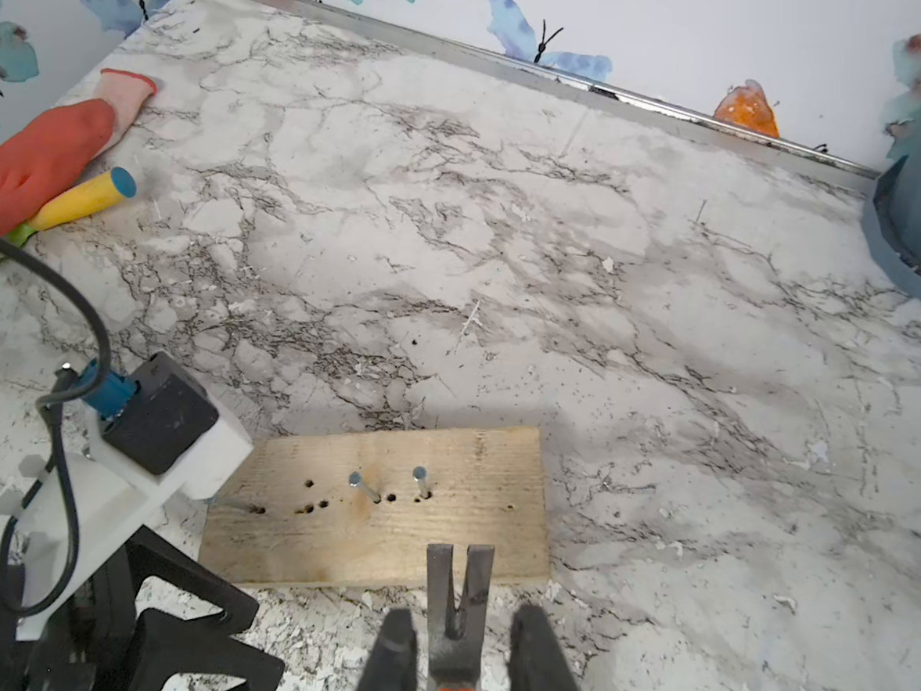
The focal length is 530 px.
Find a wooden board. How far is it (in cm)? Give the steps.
Location: (324, 537)
Edges: (208, 515), (544, 504)
Apparent size = √((544 − 208)² + (515 − 504)²) = 336 px
Actual size ≈ 19.6 cm
Depth = focal length × actual size ÷ apparent size = 530 × 19.6 ÷ 336 = 30.9 cm
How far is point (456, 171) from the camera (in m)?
0.46
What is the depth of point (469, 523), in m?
0.29
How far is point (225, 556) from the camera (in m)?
0.30
